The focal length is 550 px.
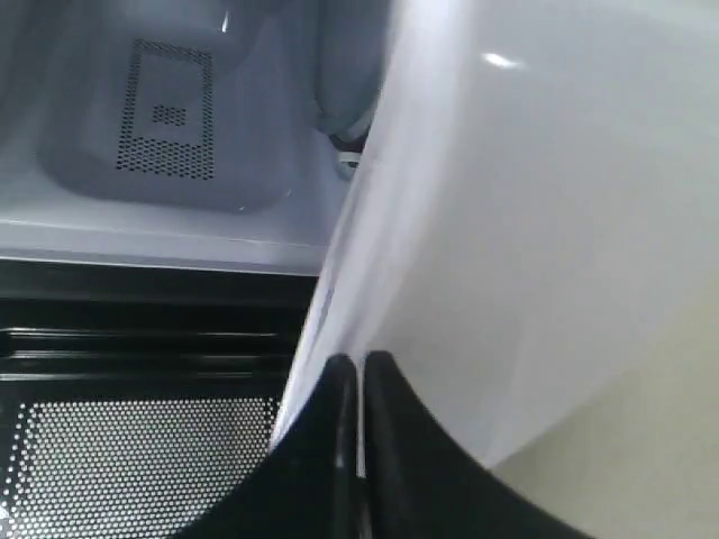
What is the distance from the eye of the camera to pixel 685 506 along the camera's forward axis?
0.513ft

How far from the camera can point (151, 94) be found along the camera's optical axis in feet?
1.209

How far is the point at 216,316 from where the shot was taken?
27.2 cm

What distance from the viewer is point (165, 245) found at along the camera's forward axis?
0.278 meters

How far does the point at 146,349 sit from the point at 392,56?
17.3 cm

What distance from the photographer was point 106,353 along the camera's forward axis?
25.4 centimetres

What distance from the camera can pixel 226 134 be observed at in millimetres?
370

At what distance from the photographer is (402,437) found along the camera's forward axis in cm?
8.2

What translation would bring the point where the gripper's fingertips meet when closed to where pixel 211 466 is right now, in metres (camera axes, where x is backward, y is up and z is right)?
(-0.121, -0.063, -0.063)

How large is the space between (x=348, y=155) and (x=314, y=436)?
0.208 m

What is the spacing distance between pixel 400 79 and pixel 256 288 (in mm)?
127

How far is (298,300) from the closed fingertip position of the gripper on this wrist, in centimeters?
17.1

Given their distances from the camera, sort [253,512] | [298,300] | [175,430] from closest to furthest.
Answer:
[253,512] < [175,430] < [298,300]

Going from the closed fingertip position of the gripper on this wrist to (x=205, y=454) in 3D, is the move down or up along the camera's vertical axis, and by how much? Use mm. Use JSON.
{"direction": "down", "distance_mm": 59}

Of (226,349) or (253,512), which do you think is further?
(226,349)

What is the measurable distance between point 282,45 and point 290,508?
15.84 inches

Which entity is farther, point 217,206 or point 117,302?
point 217,206

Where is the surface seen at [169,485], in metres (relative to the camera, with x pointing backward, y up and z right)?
(-0.232, -0.099, -0.078)

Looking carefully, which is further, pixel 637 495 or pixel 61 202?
pixel 61 202

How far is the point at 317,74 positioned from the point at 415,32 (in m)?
0.123

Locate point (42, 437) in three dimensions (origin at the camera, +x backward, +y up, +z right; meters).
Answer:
(-0.226, -0.077, -0.128)

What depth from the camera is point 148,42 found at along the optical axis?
397 mm

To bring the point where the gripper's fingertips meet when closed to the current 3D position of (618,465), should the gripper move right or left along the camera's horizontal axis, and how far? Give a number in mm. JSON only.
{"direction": "right", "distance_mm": 84}

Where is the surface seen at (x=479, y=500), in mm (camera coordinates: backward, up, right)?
(-66, -30, 14)

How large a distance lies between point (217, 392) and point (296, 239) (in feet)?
0.288

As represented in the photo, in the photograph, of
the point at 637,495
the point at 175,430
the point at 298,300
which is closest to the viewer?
the point at 637,495

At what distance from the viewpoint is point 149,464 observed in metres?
0.234
